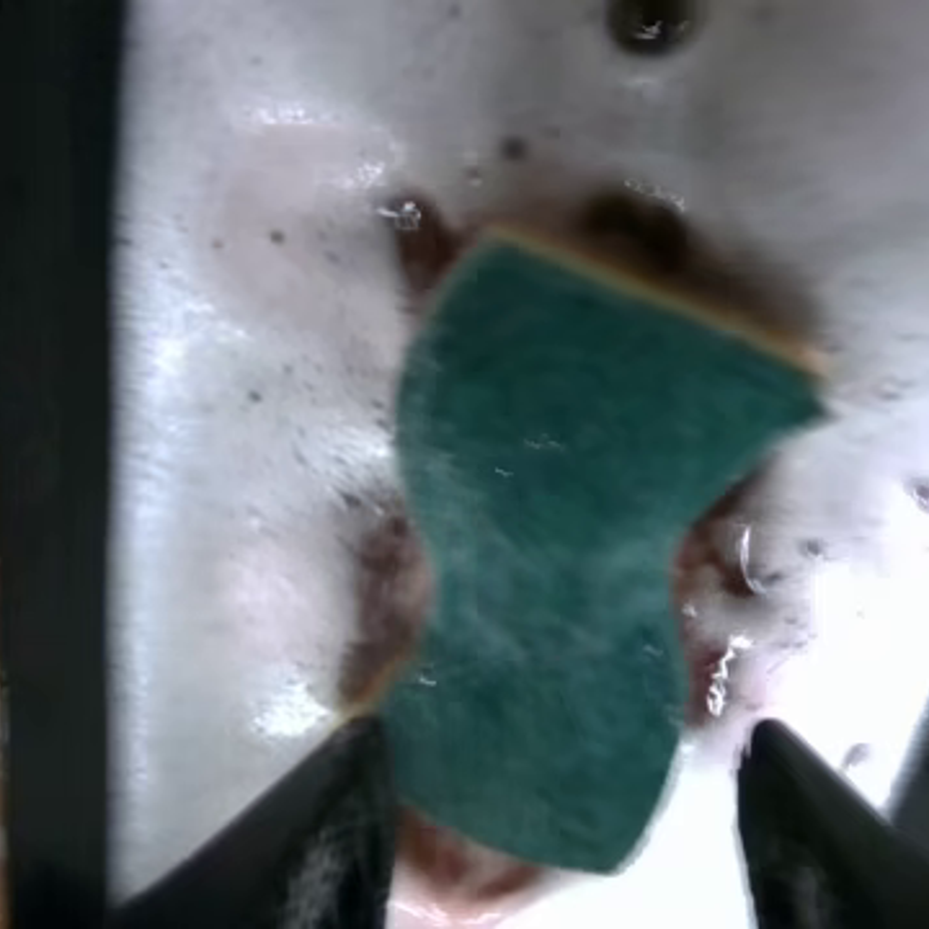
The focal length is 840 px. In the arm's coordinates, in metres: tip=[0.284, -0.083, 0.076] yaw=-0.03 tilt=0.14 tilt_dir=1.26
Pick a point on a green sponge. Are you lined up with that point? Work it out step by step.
Green sponge: pixel (597, 398)
Where the gripper would land: (548, 548)
Gap right in the picture: about 0.008 m
Gap up in the picture: about 0.027 m
Picture right, in the arm's axes = (cos(yaw), sin(yaw)) = (cos(-0.03), sin(-0.03)) = (1.000, -0.030)
Picture up, in the arm's axes = (-sin(yaw), cos(yaw)) = (0.030, 1.000)
Move = gap right * picture right + gap up * picture up = 0.008 * (1.000, -0.030) + 0.027 * (0.030, 1.000) = (0.009, 0.027) m
Target = tip + move = (0.284, -0.083) + (0.009, 0.027) = (0.293, -0.056) m
Length of the move = sqrt(0.009^2 + 0.027^2) = 0.028 m
Lined up (within 0.02 m)? 0.028 >= 0.02, so no
